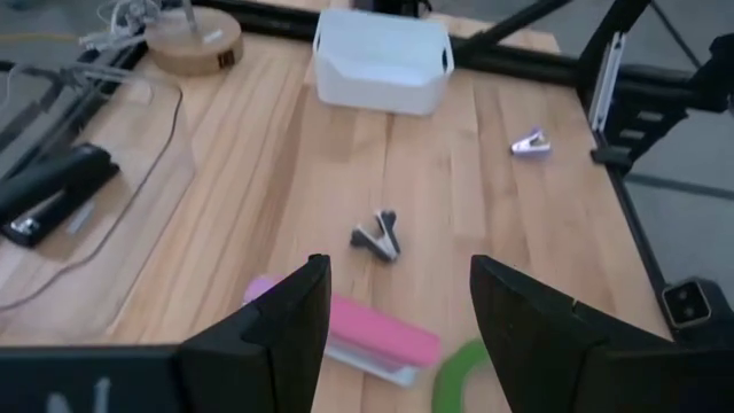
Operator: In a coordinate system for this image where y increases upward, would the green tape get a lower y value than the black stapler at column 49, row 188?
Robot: yes
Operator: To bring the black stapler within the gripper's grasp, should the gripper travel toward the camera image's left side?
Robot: yes
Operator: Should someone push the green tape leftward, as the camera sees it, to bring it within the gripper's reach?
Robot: yes
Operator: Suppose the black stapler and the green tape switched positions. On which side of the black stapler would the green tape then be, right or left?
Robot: left
